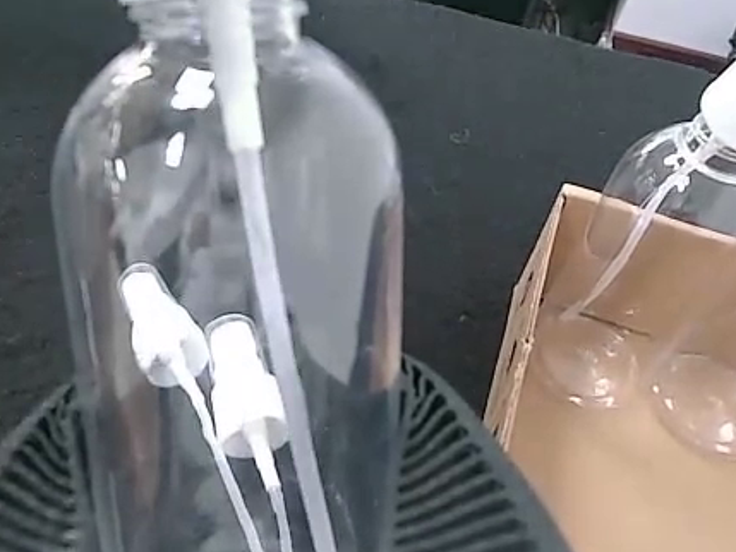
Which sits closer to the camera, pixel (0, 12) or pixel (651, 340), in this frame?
pixel (651, 340)
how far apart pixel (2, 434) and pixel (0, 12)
about 211 millimeters
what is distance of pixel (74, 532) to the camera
about 118 millimeters
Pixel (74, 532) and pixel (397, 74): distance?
about 264 millimeters
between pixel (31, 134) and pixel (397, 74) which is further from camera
pixel (397, 74)
